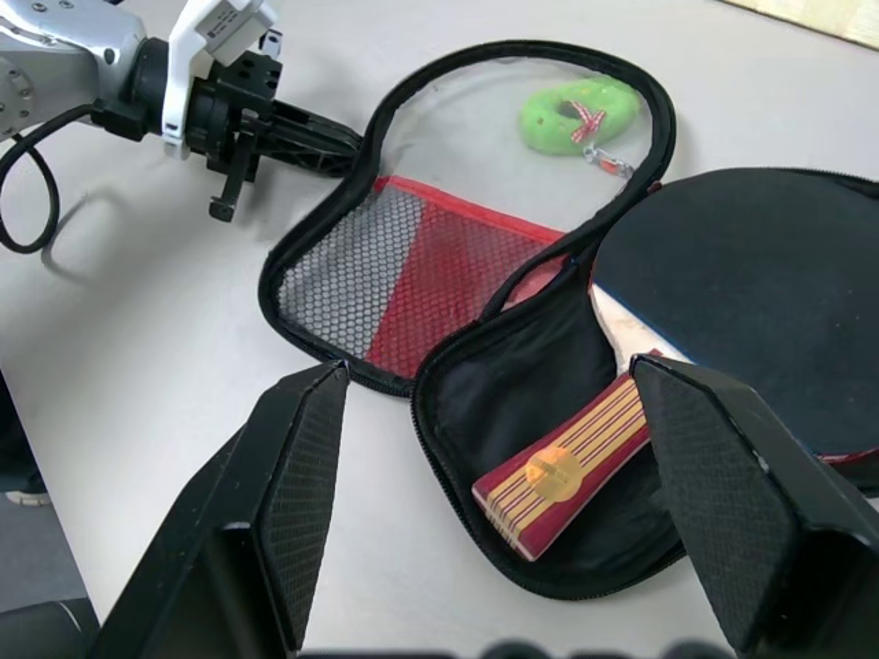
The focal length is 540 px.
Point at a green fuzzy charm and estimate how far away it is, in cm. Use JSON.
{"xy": [554, 129], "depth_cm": 34.6}
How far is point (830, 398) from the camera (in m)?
0.221
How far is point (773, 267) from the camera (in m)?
0.261
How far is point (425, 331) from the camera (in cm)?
26.5
